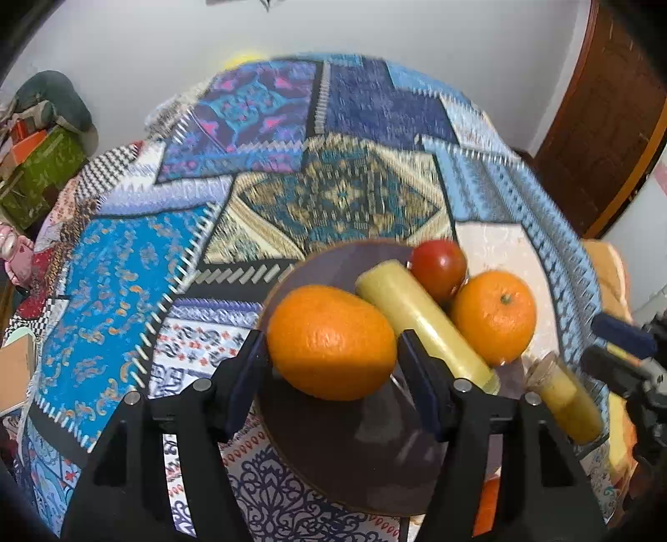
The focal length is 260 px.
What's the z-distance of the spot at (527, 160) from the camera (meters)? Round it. 1.56 meters.
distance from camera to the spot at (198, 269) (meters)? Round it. 0.19 meters.
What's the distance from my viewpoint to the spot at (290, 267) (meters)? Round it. 0.18 meters.
